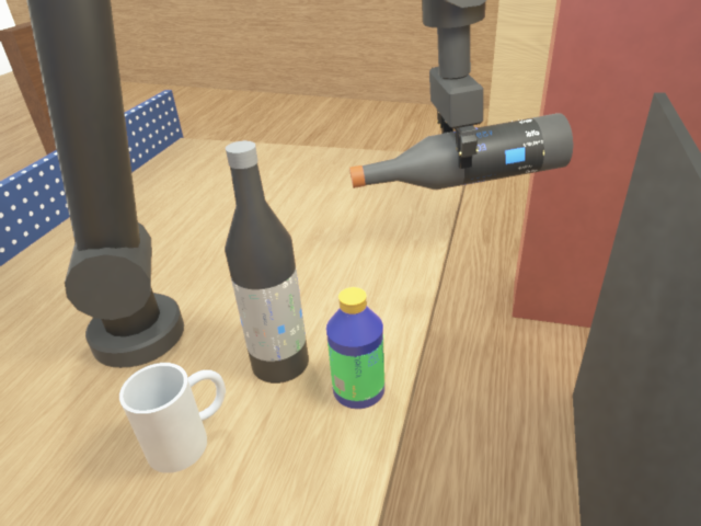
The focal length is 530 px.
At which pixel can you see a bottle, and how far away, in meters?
(356, 351), 0.573 meters

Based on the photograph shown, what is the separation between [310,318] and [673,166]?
63.7 centimetres

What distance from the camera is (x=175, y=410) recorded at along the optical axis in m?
0.531

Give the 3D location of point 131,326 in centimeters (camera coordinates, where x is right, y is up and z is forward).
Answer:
(-28.9, -8.3, 69.9)

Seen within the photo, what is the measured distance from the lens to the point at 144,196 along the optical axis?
1.124 metres

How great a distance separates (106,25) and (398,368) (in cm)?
50.3

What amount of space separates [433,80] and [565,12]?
2.546 ft

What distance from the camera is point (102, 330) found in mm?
719

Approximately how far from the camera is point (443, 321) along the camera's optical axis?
1824mm

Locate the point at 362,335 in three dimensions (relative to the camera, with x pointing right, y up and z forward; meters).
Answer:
(0.012, -0.079, 0.570)

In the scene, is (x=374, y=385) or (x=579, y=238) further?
(x=579, y=238)

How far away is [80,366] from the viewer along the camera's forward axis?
0.713 meters

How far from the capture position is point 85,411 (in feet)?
2.128

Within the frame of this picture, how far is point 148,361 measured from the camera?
2.316 ft

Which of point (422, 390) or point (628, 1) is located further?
point (422, 390)

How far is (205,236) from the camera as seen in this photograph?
0.976 metres

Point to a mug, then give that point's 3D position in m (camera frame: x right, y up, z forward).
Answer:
(173,423), at (-0.179, -0.163, 0.536)

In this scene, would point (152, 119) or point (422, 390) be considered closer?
point (152, 119)

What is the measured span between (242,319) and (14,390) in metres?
0.327
